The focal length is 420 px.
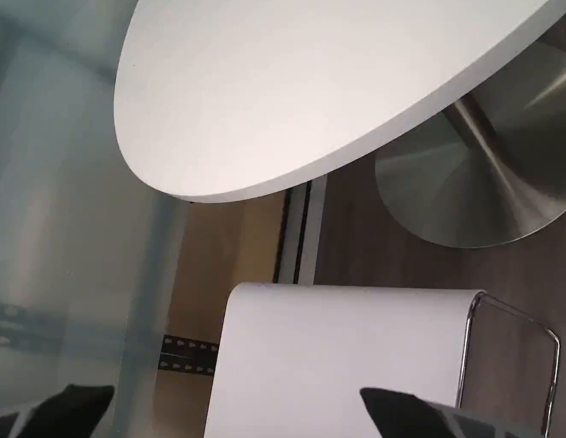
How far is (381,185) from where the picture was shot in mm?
1239

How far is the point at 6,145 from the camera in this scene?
2.438 feet

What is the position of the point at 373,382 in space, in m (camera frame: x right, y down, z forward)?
(0.127, 0.216, 0.542)

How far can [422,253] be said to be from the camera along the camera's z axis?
1.091 meters

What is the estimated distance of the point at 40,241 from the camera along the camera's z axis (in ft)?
2.517

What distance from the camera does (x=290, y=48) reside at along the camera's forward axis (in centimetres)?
44.0

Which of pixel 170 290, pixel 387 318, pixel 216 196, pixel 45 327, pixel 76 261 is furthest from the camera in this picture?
pixel 170 290

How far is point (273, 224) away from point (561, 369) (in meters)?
0.837

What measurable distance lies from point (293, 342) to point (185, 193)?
0.305 meters

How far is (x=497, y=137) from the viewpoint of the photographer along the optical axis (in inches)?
41.30

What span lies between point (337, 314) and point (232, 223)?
618 mm

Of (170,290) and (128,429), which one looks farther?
(170,290)

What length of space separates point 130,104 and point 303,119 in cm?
42.9

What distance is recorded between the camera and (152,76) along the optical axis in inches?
26.26

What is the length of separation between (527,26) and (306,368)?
50.3 centimetres

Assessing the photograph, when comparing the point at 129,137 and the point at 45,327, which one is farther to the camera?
the point at 45,327

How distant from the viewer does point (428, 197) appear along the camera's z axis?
44.29 inches

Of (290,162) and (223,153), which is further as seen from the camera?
(223,153)

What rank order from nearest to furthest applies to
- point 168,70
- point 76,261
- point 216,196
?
1. point 216,196
2. point 168,70
3. point 76,261

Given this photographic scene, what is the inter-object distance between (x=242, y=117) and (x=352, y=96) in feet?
0.458

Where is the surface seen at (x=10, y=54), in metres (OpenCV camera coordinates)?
(-0.535, -0.344, 0.771)

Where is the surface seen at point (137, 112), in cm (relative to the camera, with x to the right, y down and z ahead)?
(-22.7, -17.4, 66.0)

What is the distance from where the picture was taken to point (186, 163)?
501 millimetres
